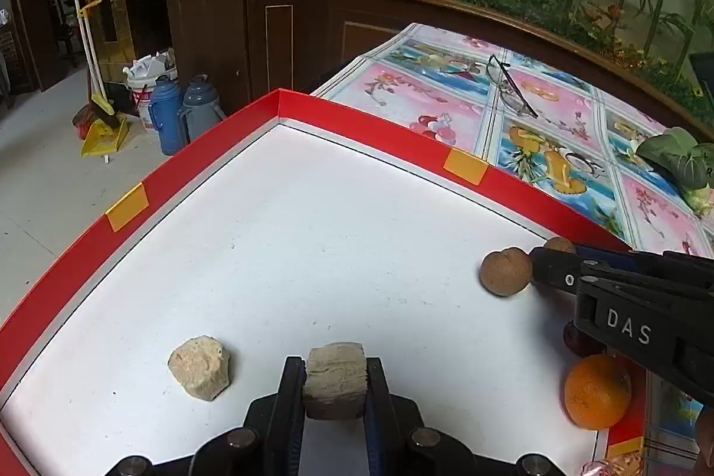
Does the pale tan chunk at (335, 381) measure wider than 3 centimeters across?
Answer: no
